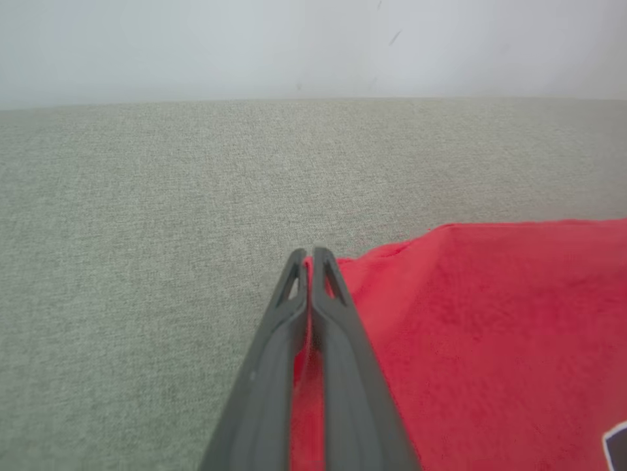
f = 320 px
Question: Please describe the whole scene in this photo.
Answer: Two dark gripper fingers reach up from the bottom of the view over a piece of bright red fabric. Behind it is a plain grey, finely textured surface, with a pale band across the top of the photo.

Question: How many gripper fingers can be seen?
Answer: There are two gripper fingers in view.

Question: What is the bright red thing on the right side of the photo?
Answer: It is a piece of red fabric, possibly a garment.

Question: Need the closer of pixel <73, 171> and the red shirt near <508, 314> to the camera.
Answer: the red shirt near <508, 314>

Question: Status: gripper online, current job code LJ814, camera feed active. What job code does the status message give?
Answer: The job code given is LJ814.

